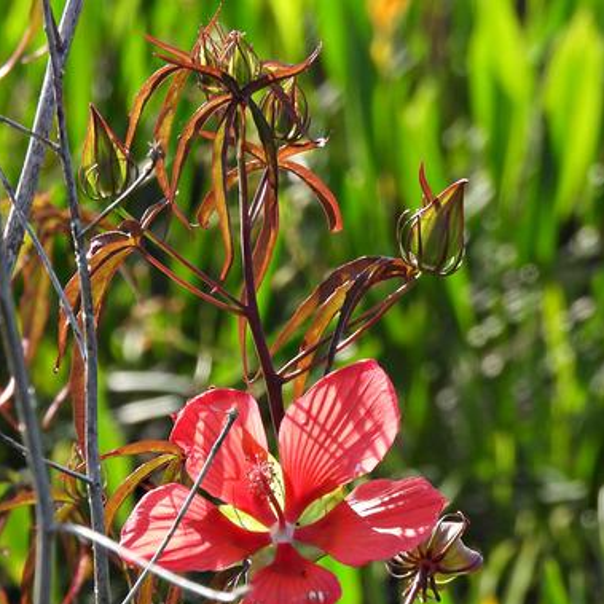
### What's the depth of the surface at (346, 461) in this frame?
1.32 m

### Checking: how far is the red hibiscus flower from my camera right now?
1.34 m

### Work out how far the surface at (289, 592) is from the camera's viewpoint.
1.29 m

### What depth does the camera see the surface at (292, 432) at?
1.33 m

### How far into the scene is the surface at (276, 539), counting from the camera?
1.33 m

